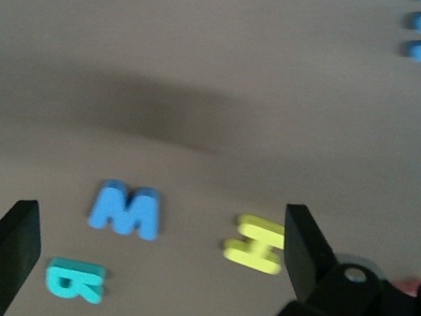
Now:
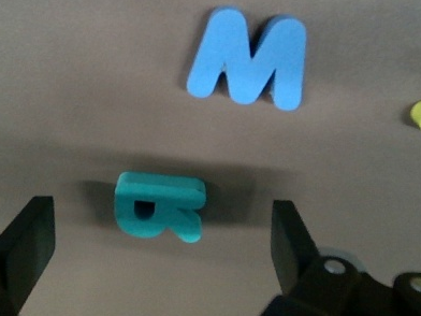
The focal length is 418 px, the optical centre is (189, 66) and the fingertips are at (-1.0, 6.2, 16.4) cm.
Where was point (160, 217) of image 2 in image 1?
[75, 288]
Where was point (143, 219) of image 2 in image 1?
[64, 287]
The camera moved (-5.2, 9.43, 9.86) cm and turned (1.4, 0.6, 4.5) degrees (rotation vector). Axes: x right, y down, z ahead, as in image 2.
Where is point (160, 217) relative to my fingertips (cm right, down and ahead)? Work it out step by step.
In image 1: (75, 288)
Lens distortion: small
With the camera's turn undone = (75, 288) rotated by (-1.4, -0.6, -4.5) degrees = (87, 311)
Parallax in y = 311 − 217 = 94 px
Pixels from centre = 311 − 66 = 245 px
Depth = (focal length × move down − pixels from centre × move ahead) ÷ parallax = (418 × 9.43 − 245 × 9.86) ÷ 94 = (3941.74 − 2415.7) ÷ 94 = 1526.04 ÷ 94 = 16.2 cm
Right of the camera = (x − centre x) × depth ÷ focal length = (160 − 189) × 16.2 ÷ 418 = -1.1 cm
Down from the camera = (y − centre y) × depth ÷ focal length = (217 − 66) × 16.2 ÷ 418 = 5.9 cm
From the fingertips = (right, down, depth) − fingertips = (-1.1, 5.9, 16.2) − (-1.0, 6.2, 16.4) = (-0.1, -0.3, -0.2) cm
Between the fingers? yes
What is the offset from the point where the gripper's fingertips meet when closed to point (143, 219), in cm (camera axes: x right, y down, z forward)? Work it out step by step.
In image 1: (64, 287)
Lens distortion: small
With the camera's turn undone = (64, 287) rotated by (-1.4, -0.6, -4.5) degrees = (76, 310)
Parallax in y = 310 − 219 = 91 px
Pixels from centre = 310 − 66 = 244 px
Depth = (focal length × move down − pixels from centre × move ahead) ÷ parallax = (418 × 9.43 − 244 × 9.86) ÷ 91 = (3941.74 − 2405.84) ÷ 91 = 1535.9 ÷ 91 = 16.9 cm
Right of the camera = (x − centre x) × depth ÷ focal length = (143 − 189) × 16.9 ÷ 418 = -1.9 cm
Down from the camera = (y − centre y) × depth ÷ focal length = (219 − 66) × 16.9 ÷ 418 = 6.2 cm
From the fingertips = (right, down, depth) − fingertips = (-1.9, 6.2, 16.9) − (-1.0, 6.2, 16.4) = (-0.9, 0.0, 0.5) cm
Between the fingers? yes
